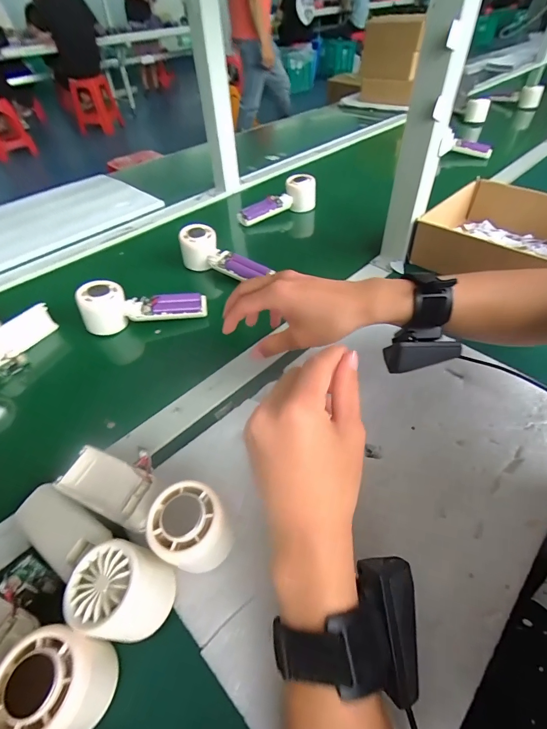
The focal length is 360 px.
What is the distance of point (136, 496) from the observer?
11.97 inches

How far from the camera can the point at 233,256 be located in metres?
0.565

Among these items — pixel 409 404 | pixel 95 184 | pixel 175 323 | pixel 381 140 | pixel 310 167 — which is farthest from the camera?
pixel 381 140

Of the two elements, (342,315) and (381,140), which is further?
(381,140)

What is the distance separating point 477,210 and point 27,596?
0.769 m

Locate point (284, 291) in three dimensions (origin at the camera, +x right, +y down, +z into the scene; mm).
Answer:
(10, -65, 320)

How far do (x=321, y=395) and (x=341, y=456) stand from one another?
37 millimetres

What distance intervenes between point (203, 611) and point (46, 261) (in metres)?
0.624

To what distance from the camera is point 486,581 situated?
27.1 cm

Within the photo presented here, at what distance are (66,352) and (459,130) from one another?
1263 millimetres

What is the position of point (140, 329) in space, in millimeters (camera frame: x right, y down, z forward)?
(-192, -51, 517)

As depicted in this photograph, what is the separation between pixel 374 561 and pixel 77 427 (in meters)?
0.542

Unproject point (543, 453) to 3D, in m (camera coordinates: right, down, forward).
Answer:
(0.255, 0.084, 0.338)

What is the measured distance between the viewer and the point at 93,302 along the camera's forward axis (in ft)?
1.528

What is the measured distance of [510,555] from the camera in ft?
0.920

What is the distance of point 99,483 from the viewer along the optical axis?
31.8 centimetres

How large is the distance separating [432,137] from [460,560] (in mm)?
483

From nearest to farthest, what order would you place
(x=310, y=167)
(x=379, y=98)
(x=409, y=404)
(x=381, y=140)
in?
(x=409, y=404) < (x=310, y=167) < (x=381, y=140) < (x=379, y=98)

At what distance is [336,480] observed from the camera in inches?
8.04

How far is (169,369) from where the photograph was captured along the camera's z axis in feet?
2.132

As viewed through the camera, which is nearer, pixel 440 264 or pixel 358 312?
pixel 358 312

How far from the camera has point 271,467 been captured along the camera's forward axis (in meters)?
0.208

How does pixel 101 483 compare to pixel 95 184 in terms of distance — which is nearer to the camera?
pixel 101 483
